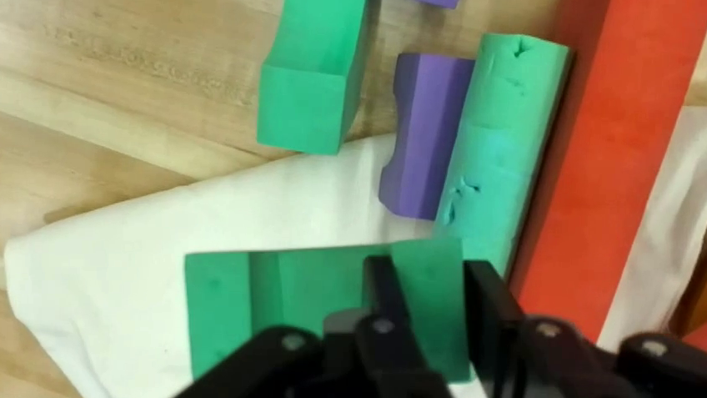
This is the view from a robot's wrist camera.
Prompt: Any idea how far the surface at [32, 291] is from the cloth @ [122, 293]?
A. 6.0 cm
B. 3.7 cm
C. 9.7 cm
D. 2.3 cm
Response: A. 6.0 cm

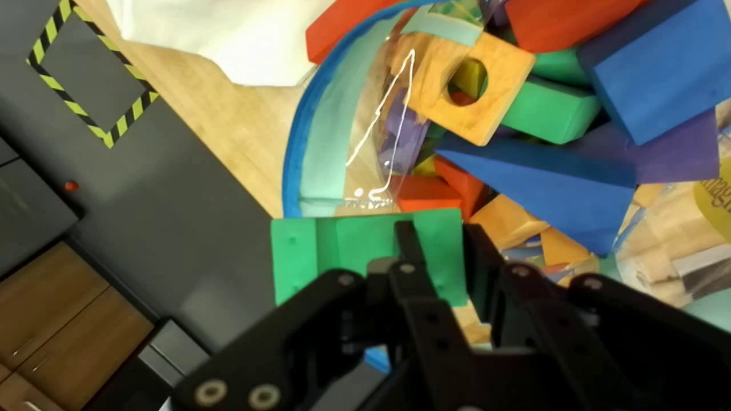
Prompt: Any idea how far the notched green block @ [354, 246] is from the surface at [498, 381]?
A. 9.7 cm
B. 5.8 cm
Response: A. 9.7 cm

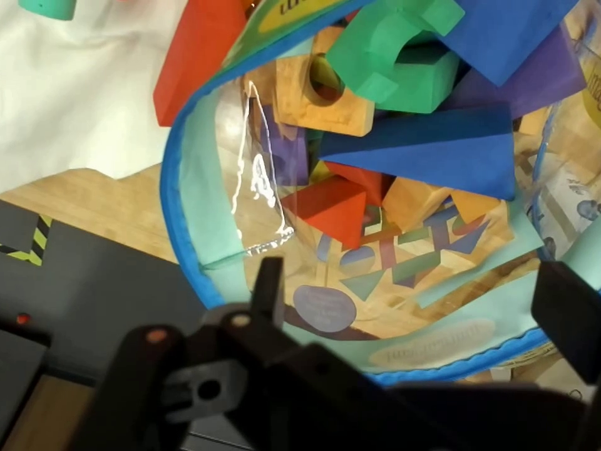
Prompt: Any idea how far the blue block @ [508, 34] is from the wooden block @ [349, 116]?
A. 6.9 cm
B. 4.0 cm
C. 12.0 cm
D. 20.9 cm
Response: C. 12.0 cm

